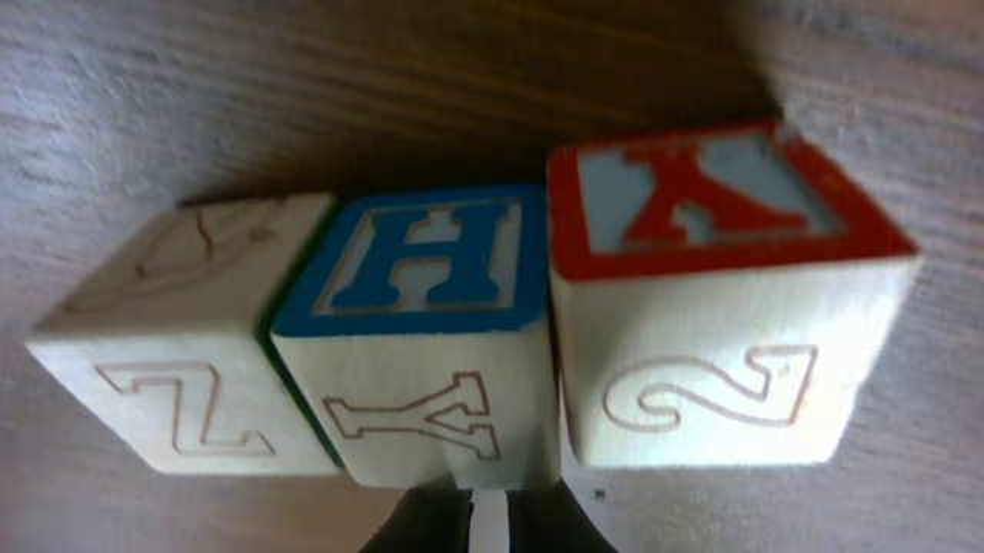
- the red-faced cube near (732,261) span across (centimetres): 3.0
